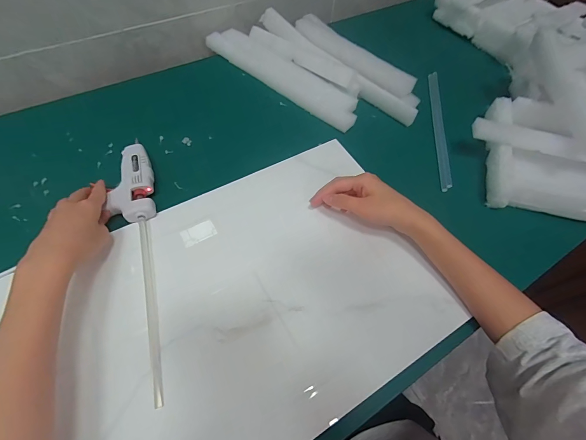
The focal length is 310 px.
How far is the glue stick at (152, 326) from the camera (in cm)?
33.1
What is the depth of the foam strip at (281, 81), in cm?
54.2
